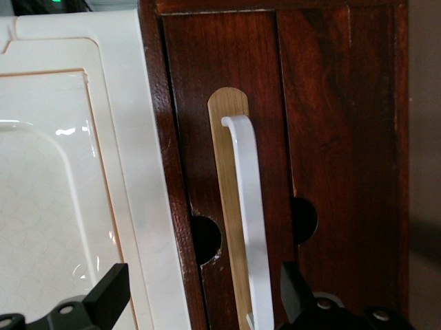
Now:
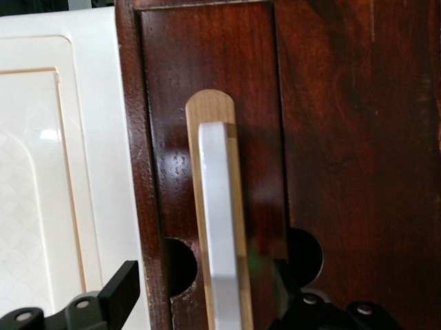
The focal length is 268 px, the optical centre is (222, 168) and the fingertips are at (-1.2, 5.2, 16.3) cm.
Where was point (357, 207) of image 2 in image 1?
[341, 177]
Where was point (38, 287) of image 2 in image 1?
[80, 273]
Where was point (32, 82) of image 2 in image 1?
[61, 82]
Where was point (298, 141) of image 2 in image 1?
[298, 128]
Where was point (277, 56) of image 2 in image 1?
[279, 58]
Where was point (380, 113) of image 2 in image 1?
[355, 103]
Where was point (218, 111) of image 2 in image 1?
[235, 106]
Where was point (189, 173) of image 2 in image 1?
[212, 159]
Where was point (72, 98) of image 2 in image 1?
[102, 97]
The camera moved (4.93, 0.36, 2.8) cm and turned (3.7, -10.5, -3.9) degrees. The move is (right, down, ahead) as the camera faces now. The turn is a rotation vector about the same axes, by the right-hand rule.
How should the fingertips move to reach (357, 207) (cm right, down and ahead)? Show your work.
Same point in image 1: (341, 177)
Lens distortion: small
Corrected for the turn = (341, 177) rotated by (-3.7, 10.5, 3.9) degrees = (405, 207)
Shift in x = 405 - 357 = 48 px
Pixels from centre = 405 - 222 = 183 px
Depth = (focal length × move right - pixels from centre × move ahead) / shift = (268 × 4.93 - 183 × 2.8) / 48 = (1321.24 - 512.4) / 48 = 808.84 / 48 = 16.9 cm
Right of the camera = (x - centre x) × depth / focal length = (357 - 222) × 16.9 / 268 = 8.5 cm
Down from the camera = (y - centre y) × depth / focal length = (207 - 168) × 16.9 / 268 = 2.5 cm
Offset = (right, down, depth) - fingertips = (8.5, 2.5, 16.9) - (-1.2, 5.2, 16.3) = (9.7, -2.7, 0.6) cm
Between the fingers? no
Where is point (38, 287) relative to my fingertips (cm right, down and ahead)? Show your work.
Same point in image 1: (80, 273)
Lens distortion: small
Corrected for the turn = (80, 273) rotated by (-3.7, 10.5, 3.9) degrees = (128, 277)
Shift in x = 128 - 38 = 90 px
Pixels from centre = 128 - 222 = -94 px
Depth = (focal length × move right - pixels from centre × move ahead) / shift = (268 × 4.93 - (-94) × 2.8) / 90 = (1321.24 - (-263.2)) / 90 = 1584.44 / 90 = 17.6 cm
Right of the camera = (x - centre x) × depth / focal length = (38 - 222) × 17.6 / 268 = -12.1 cm
Down from the camera = (y - centre y) × depth / focal length = (287 - 168) × 17.6 / 268 = 7.8 cm
Offset = (right, down, depth) - fingertips = (-12.1, 7.8, 17.6) - (-1.2, 5.2, 16.3) = (-10.9, 2.6, 1.3) cm
Between the fingers? no
